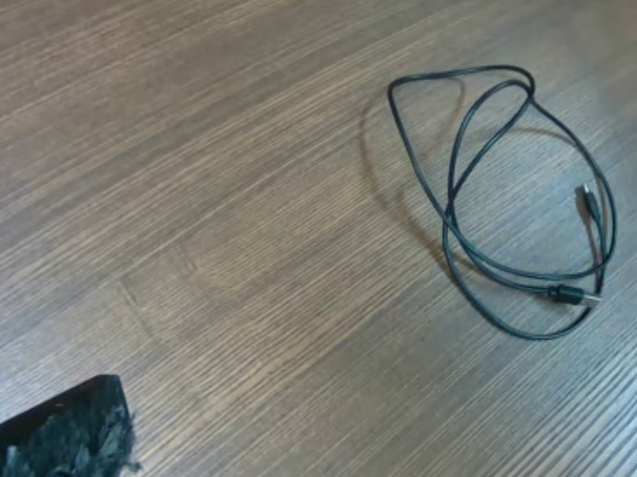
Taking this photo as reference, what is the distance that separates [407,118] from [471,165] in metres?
0.056

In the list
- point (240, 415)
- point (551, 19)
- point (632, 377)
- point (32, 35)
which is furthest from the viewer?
point (551, 19)

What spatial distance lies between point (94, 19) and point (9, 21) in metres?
0.045

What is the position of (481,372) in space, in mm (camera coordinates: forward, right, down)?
(357, 106, 87)

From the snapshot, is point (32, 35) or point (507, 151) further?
point (507, 151)

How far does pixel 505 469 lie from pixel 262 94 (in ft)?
0.934

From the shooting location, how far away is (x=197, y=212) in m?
0.347

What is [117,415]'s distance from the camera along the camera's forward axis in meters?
0.100

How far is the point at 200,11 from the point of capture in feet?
1.224

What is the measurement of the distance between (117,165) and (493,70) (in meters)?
0.268

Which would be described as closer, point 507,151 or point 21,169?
point 21,169

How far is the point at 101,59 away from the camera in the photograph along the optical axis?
1.165 feet

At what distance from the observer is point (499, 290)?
14.60 inches

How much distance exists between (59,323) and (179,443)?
0.295 feet

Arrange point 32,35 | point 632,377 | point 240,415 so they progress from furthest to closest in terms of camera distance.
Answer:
point 632,377 → point 32,35 → point 240,415

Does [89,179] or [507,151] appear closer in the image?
[89,179]

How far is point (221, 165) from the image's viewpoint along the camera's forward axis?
355 mm

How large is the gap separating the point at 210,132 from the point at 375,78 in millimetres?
118

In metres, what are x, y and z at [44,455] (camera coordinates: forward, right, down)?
(0.081, -0.036, 0.028)

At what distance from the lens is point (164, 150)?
35.1 centimetres

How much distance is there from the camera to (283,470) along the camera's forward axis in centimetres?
32.7

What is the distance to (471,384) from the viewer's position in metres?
0.354

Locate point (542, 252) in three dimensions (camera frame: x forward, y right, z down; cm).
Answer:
(38.2, 15.9, 1.0)
